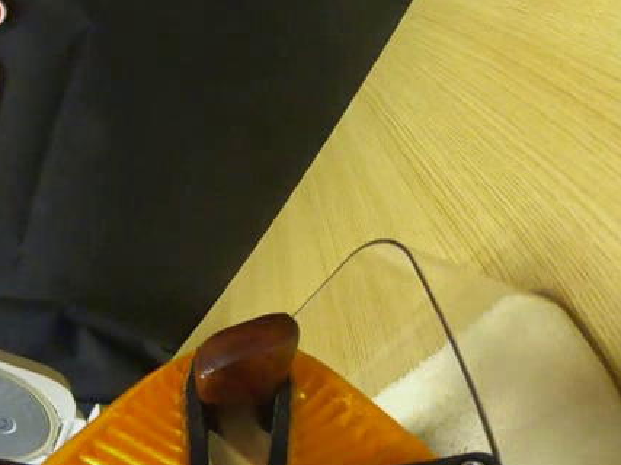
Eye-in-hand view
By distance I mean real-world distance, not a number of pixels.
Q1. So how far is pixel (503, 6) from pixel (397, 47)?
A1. 15.6 cm

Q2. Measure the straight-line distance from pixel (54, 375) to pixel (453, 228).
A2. 44.1 cm

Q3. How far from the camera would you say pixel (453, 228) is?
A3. 31.1 cm

